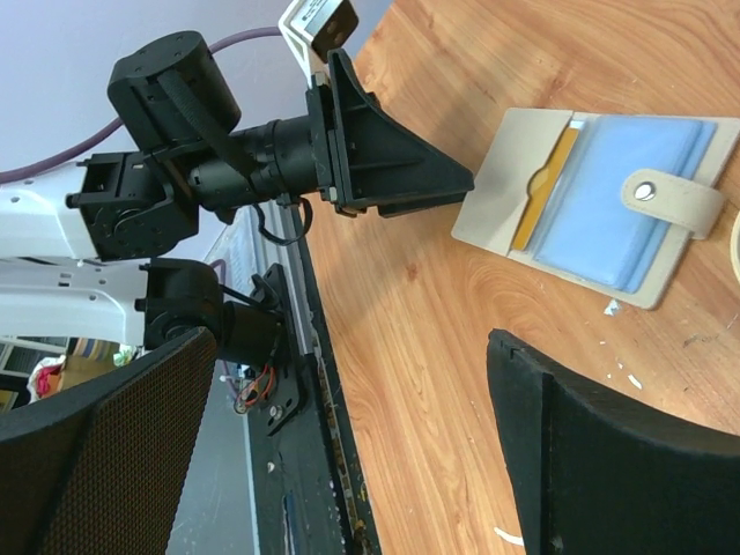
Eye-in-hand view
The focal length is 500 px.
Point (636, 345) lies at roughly 254 mm from the camera.
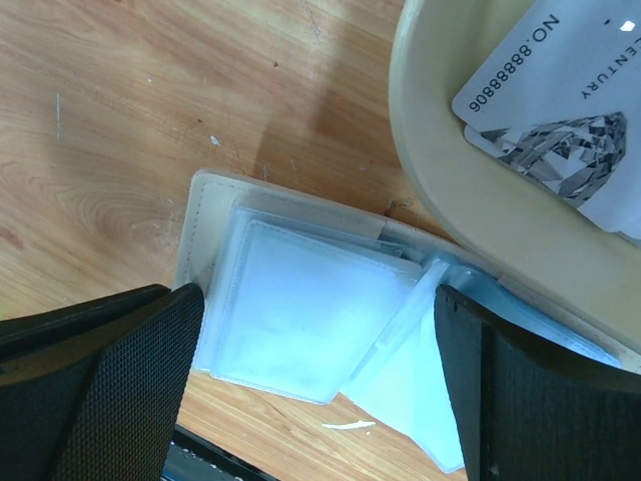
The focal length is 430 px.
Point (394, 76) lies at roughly 72 mm from the camera.
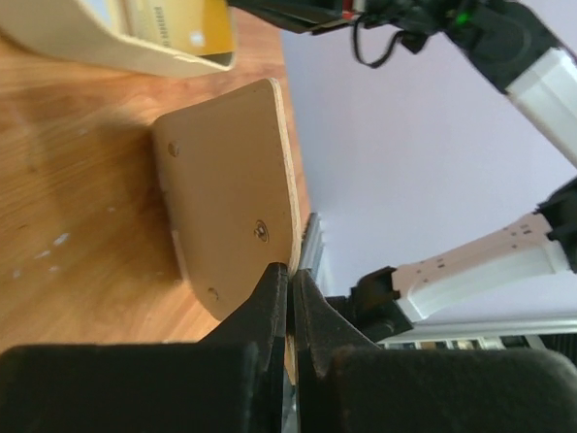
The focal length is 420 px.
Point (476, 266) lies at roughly 490 mm from the camera.
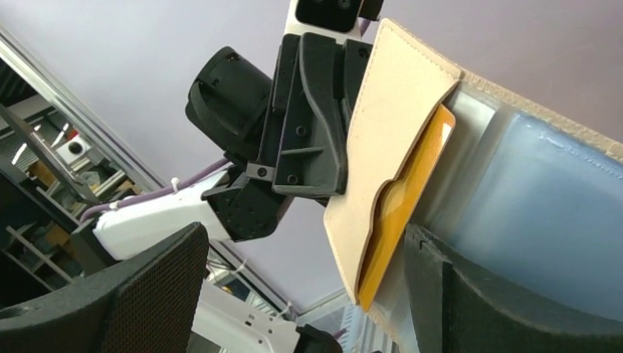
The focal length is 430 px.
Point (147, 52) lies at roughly 741 mm from the camera.
